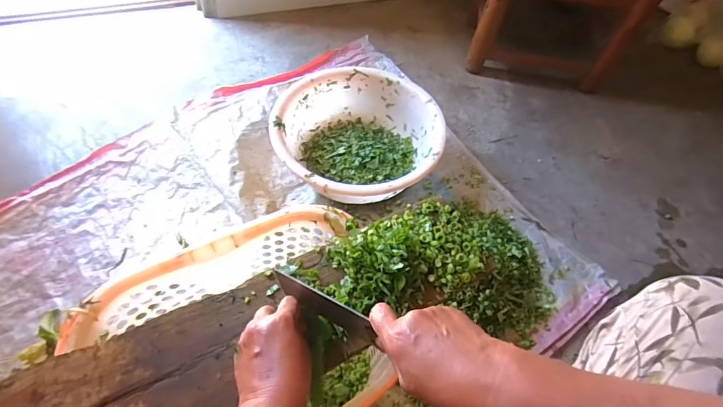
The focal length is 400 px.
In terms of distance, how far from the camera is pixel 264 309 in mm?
424

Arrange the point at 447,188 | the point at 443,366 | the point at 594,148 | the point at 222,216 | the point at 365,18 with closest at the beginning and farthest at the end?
the point at 443,366 → the point at 222,216 → the point at 447,188 → the point at 594,148 → the point at 365,18

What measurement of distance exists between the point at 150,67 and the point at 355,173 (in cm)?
69.5

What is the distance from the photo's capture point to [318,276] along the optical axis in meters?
0.519

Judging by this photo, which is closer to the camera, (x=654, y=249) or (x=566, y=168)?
(x=654, y=249)

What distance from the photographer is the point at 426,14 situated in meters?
1.304

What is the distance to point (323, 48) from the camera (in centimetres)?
120.9

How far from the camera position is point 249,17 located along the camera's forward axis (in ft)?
4.190

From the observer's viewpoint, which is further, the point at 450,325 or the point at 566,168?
the point at 566,168

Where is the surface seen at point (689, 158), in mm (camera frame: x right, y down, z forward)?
(835, -114, 1029)

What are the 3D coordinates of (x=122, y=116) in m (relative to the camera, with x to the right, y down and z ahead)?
(-0.589, -0.214, 0.994)

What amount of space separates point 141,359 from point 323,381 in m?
0.310

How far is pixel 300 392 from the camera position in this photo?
1.193 feet

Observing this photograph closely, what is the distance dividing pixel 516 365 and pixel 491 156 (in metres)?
0.764

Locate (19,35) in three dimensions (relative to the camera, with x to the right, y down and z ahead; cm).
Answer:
(-94.6, -46.5, 111.7)

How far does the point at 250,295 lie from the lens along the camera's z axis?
498 millimetres

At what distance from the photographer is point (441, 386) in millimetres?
305

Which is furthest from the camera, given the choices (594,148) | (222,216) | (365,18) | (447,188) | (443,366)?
(365,18)

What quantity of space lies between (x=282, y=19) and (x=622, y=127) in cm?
104.9

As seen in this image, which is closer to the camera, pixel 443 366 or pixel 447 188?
pixel 443 366

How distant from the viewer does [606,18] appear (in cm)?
112.9

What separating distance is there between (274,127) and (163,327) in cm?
47.0

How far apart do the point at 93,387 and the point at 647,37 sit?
173.3 centimetres
